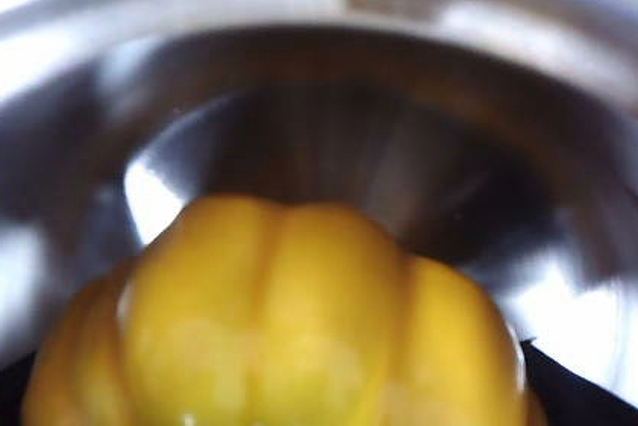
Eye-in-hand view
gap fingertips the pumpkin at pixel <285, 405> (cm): 5.1
